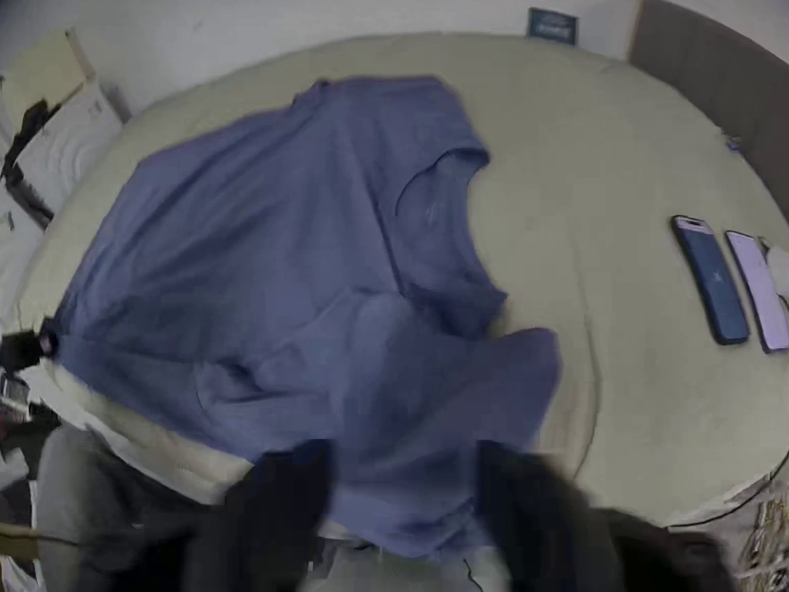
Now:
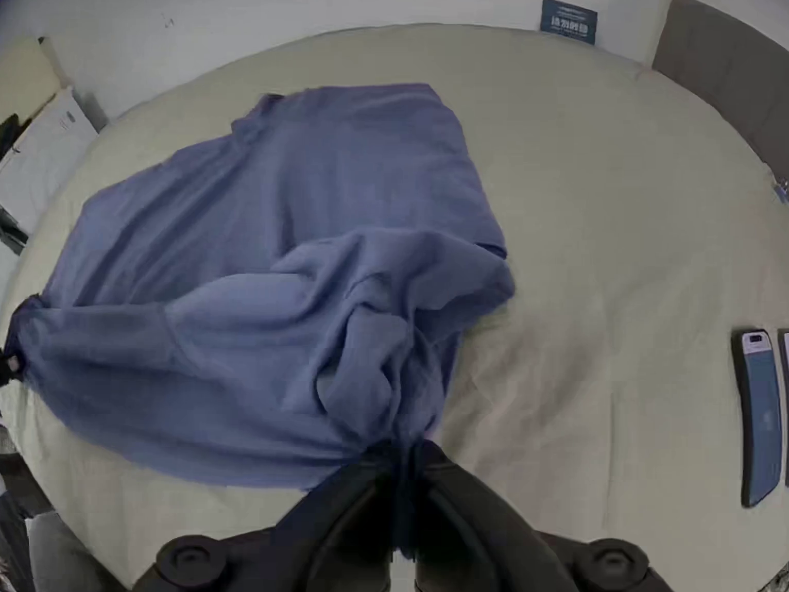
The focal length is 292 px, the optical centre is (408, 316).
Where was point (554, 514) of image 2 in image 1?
[542, 289]
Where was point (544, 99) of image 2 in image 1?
[523, 82]
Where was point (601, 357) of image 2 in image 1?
[558, 208]
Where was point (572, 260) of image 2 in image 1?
[535, 163]
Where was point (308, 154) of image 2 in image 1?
[361, 109]
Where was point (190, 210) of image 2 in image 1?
[272, 141]
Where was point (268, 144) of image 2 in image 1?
[328, 104]
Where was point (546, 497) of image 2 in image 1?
[534, 276]
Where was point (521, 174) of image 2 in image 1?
[502, 122]
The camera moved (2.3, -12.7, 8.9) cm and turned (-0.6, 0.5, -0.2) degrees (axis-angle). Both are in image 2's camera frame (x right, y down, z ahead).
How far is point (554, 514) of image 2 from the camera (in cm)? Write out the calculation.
Match in image 1: (542, 289)
Lens distortion: too large to triangulate
Depth ≈ 11.8 cm
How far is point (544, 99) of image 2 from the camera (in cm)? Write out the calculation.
Match in image 1: (523, 82)
Lens distortion: too large to triangulate
Depth ≈ 26.6 cm
